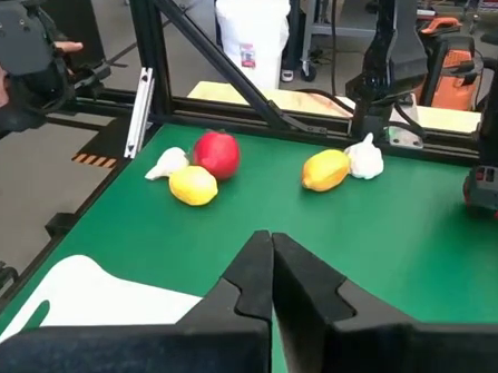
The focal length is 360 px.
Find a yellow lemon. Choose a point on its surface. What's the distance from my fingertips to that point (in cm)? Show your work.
Where the fingertips would meet: at (272, 248), depth ~ 10.9 cm
Yellow lemon: at (192, 180), depth ~ 47.4 cm
Forward = object depth - fingertip depth = 47.4 - 10.9 = 36.5 cm
Right of the fingertips ~ -6.9 cm
Down from the fingertips ~ -2.6 cm
Total distance = sqrt(forward**2 + right**2 + down**2) = sqrt(36.5**2 + (-6.9)**2 + (-2.6)**2) = 37.2 cm
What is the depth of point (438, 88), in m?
1.853
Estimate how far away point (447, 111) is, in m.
0.677
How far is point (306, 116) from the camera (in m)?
0.646
